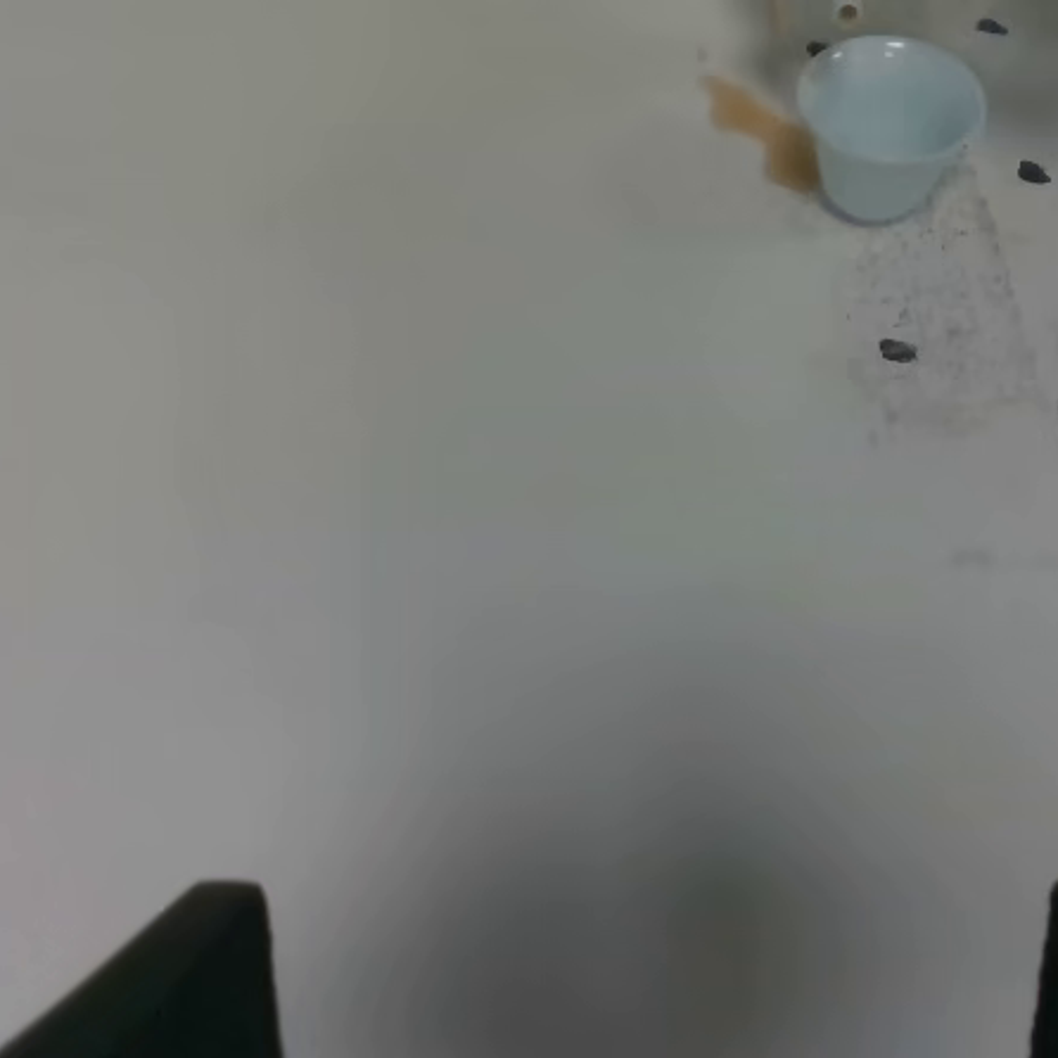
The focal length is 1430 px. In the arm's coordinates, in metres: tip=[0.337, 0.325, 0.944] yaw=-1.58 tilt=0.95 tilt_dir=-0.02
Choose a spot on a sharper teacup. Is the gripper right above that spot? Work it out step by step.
Sharper teacup: pixel (886, 124)
Going straight down, the gripper lands: below the image
Gap right in the image ≈ 0.087 m
Gap up in the image ≈ 0.334 m
Image right, in the arm's axes = (cos(yaw), sin(yaw)) = (cos(-1.58), sin(-1.58)) = (-0.009, -1.000)
Image up, in the arm's axes = (-sin(yaw), cos(yaw)) = (1.000, -0.009)
Move = gap right × image right + gap up × image up = 0.087 × (-0.009, -1.000) + 0.334 × (1.000, -0.009) = (0.333, -0.090) m
New position = tip + move = (0.337, 0.325) + (0.333, -0.090) = (0.670, 0.235) m
Length of the move = √(0.333² + (-0.090)²) = 0.345 m
Lined up (within 0.02 m)? 0.345 ≥ 0.02, so no
